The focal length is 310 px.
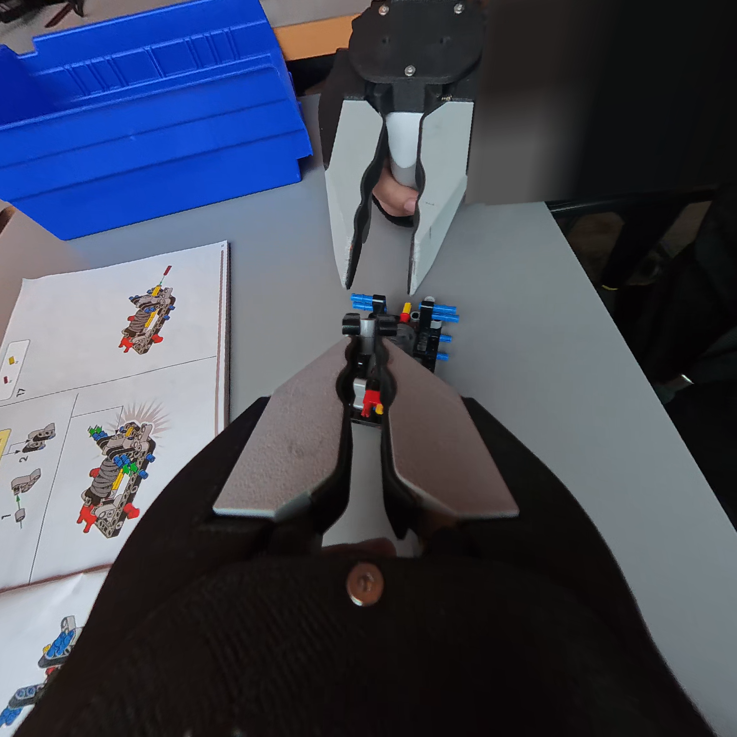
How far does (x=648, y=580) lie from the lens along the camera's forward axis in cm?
15.7

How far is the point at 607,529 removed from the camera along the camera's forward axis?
16.9cm

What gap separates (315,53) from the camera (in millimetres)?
393

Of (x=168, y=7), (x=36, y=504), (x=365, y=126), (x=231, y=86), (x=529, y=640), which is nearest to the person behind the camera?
(x=529, y=640)

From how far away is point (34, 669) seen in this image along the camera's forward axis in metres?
0.157

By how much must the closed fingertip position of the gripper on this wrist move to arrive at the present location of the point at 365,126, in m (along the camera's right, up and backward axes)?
(-0.001, 0.115, -0.013)

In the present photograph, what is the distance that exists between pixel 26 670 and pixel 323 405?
0.223 m

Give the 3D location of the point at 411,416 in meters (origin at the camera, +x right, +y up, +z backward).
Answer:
(0.012, -0.014, -0.089)

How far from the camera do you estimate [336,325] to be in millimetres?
248

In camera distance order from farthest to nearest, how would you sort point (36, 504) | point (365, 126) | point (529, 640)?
point (36, 504)
point (365, 126)
point (529, 640)

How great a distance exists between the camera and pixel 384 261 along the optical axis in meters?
0.275

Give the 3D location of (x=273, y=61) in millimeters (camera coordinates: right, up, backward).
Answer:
(-115, 375, -377)

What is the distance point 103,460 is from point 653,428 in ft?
1.167

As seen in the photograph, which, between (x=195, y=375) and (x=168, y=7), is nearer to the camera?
(x=195, y=375)

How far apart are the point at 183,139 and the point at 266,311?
0.176m

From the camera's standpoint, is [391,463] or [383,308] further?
[383,308]

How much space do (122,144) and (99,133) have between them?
0.015 m

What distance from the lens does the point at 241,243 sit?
0.996 feet

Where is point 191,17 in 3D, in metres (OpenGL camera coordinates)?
(-0.198, 0.392, -0.346)

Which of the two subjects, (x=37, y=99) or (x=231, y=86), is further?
(x=37, y=99)

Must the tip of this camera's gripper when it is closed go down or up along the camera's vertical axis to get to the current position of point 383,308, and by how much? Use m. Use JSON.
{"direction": "up", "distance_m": 0.026}

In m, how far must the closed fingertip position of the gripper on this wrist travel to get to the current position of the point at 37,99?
0.516

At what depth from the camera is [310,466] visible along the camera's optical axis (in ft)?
0.242

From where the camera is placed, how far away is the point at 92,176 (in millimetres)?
284

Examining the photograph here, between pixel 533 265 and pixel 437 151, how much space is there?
14.4cm

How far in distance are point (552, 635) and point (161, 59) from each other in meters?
0.583

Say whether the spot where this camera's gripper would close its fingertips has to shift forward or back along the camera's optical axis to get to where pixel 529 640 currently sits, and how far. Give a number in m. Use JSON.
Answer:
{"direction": "back", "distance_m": 0.108}
